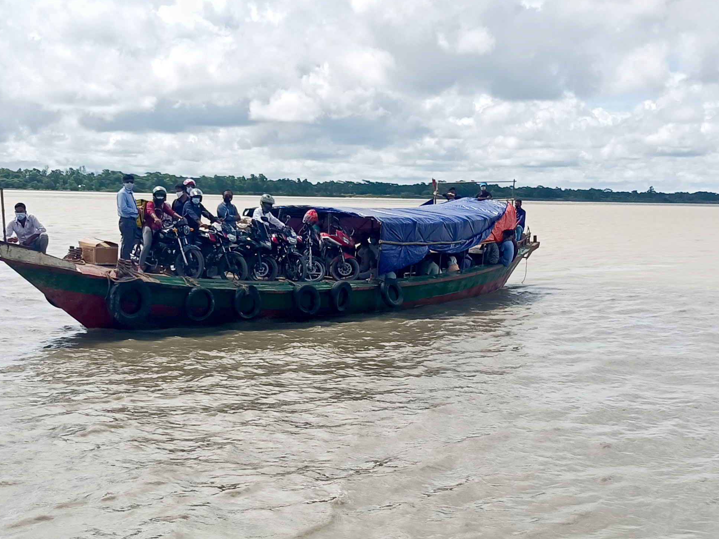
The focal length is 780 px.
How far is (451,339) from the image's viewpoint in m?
13.0

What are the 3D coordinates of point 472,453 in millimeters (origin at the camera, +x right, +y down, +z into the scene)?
(1058, 1722, 7317)

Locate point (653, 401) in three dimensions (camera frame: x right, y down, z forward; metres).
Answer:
(3.47, 1.56, 9.17)

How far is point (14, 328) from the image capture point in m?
12.9

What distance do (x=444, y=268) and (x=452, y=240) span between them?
3.33ft

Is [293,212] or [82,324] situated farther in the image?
[293,212]

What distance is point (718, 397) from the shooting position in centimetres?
947

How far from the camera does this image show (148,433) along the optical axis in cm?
760

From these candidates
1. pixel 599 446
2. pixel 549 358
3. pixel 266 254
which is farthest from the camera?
pixel 266 254

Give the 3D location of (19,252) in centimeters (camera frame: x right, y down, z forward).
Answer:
(-478, -24, 1120)

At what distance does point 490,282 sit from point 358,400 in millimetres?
10230

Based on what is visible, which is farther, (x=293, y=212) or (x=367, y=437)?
(x=293, y=212)

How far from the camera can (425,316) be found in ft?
49.8

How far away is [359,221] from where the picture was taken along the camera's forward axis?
1528 cm

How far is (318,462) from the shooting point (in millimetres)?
6939

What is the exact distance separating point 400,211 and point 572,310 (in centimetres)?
414

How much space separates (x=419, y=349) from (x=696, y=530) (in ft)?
21.4

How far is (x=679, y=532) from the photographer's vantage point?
225 inches

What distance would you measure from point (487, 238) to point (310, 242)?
17.7 feet

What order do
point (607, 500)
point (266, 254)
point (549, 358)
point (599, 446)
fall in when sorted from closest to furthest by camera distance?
point (607, 500)
point (599, 446)
point (549, 358)
point (266, 254)

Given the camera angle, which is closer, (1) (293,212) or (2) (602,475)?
(2) (602,475)

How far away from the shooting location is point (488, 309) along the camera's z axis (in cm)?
1650

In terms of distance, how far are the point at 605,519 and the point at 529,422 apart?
2416 millimetres
